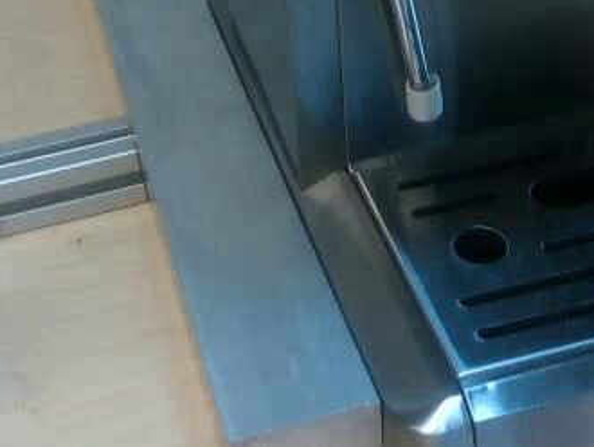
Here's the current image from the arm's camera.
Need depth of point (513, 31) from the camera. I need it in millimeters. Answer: 410 millimeters
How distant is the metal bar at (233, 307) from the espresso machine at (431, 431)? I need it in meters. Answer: 0.086 meters
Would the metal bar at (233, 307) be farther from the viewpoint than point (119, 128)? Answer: no
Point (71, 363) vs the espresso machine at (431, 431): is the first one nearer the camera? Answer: no
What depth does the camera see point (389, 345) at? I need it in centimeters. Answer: 35.8 centimeters
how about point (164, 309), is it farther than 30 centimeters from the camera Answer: yes
